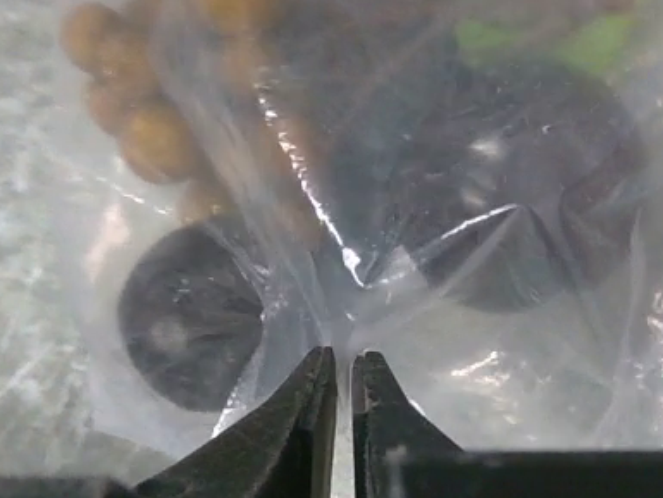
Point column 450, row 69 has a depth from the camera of 23 cm.
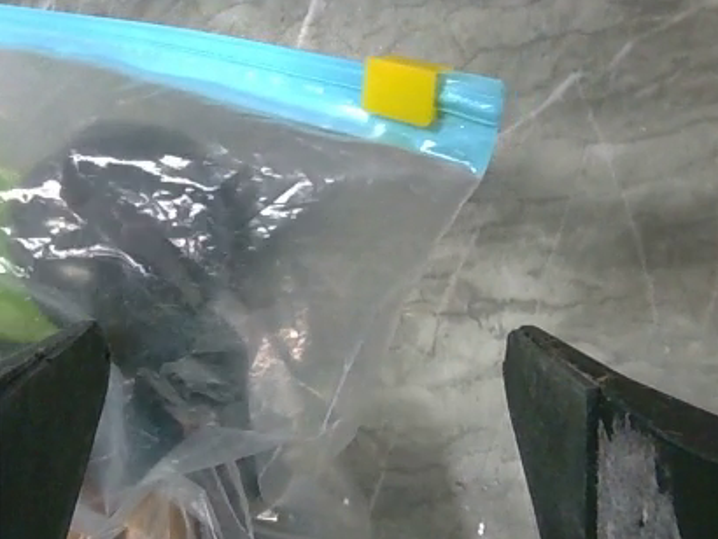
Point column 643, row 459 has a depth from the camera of 9 cm.
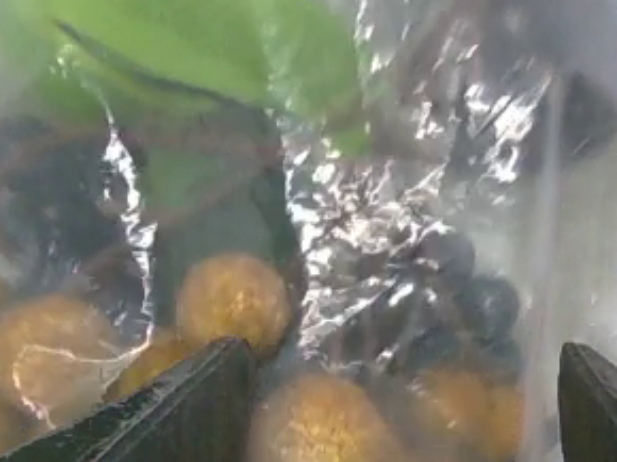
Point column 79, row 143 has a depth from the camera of 18 cm.
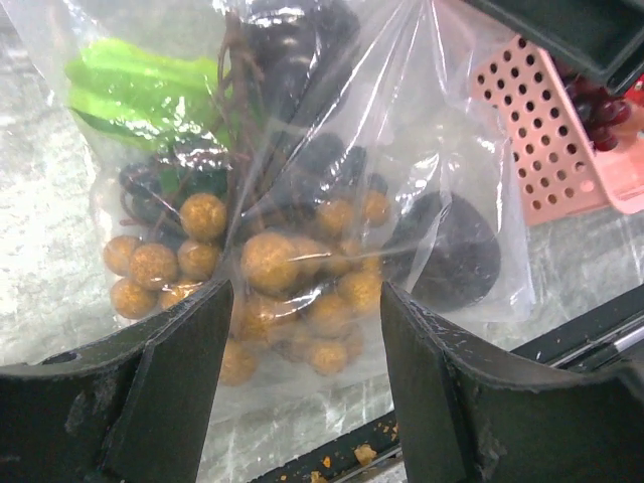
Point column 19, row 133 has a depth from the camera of 23 cm.
